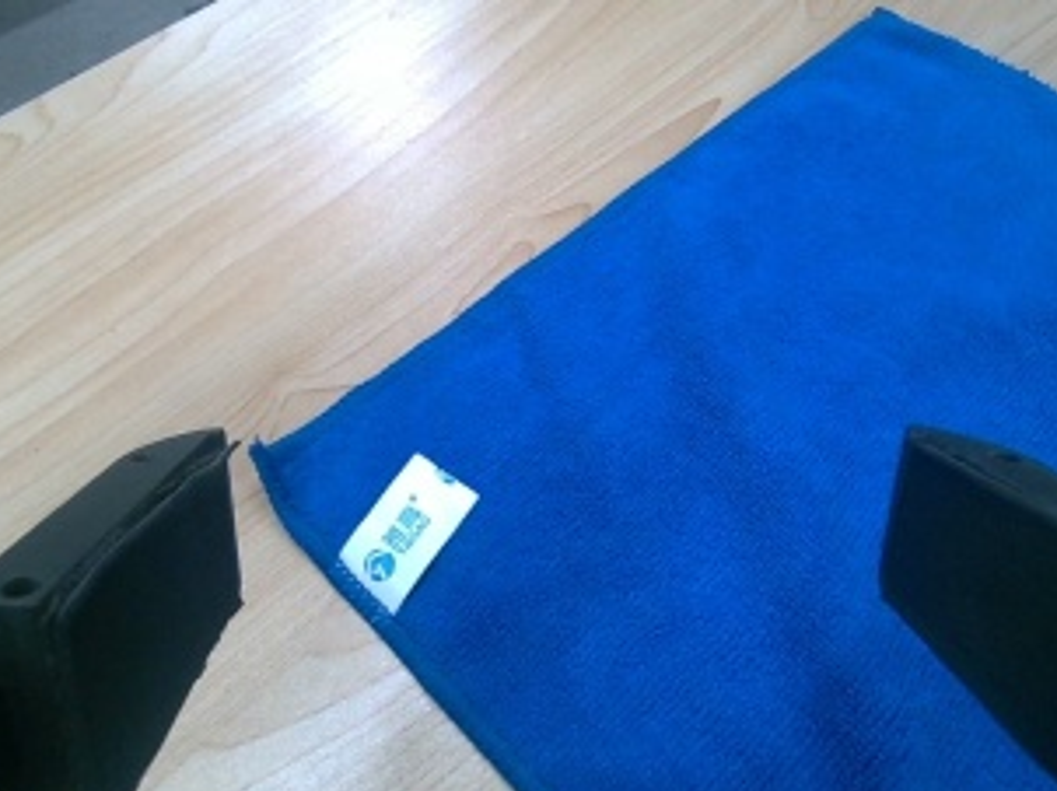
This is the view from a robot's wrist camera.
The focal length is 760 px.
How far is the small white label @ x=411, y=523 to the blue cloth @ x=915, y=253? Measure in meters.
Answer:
~0.175 m
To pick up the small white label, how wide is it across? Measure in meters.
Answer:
~0.020 m
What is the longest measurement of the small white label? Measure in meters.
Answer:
~0.035 m
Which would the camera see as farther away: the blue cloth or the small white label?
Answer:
the blue cloth
